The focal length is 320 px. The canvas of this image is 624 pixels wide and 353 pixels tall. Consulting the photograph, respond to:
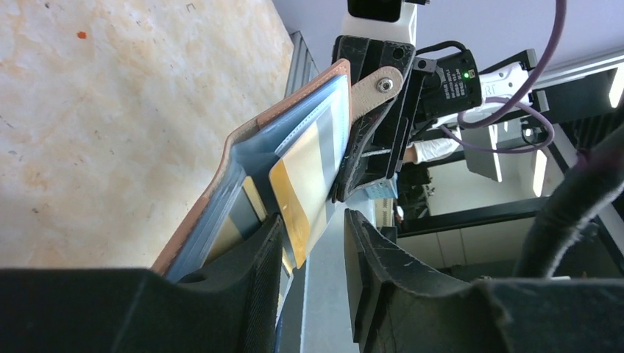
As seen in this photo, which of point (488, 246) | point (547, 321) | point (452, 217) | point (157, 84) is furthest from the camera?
point (452, 217)

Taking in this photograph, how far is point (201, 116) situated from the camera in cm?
31.6

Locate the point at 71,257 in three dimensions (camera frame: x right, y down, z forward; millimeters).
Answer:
(-140, 46, 178)

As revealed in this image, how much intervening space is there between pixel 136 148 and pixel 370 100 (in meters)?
0.17

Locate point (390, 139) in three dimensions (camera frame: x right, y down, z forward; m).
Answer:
(0.055, -0.028, 0.242)

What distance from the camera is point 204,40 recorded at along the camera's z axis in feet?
1.15

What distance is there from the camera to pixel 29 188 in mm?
166

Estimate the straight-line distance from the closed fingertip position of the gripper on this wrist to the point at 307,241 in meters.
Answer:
0.03

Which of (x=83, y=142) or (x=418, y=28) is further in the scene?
(x=418, y=28)

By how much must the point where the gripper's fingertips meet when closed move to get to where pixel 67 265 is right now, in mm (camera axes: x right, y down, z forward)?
(-139, 30, 26)

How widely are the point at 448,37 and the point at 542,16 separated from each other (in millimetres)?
181

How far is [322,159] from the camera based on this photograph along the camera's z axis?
16.4cm

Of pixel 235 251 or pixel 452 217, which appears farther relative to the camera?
pixel 452 217

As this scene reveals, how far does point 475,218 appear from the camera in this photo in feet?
14.66

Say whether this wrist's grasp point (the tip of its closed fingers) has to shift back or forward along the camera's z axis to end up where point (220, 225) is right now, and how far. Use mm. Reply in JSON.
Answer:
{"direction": "back", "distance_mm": 34}

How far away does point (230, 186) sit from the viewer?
12.3 centimetres

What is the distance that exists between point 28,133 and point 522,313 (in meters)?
0.23

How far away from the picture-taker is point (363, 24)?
243 mm

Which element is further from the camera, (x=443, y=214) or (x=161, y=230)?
(x=443, y=214)

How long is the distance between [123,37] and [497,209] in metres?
5.00

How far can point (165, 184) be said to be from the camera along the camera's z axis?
25.5 centimetres

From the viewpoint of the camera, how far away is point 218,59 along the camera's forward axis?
369 millimetres

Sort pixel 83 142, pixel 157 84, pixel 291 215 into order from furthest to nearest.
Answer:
1. pixel 157 84
2. pixel 83 142
3. pixel 291 215

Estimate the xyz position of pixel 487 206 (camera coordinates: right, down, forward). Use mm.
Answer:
(2473, 432, 4592)

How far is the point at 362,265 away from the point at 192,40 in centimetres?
32.3

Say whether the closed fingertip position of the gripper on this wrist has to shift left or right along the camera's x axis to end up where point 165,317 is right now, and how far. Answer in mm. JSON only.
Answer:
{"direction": "left", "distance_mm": 18}

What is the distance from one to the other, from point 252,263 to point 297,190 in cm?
6.9
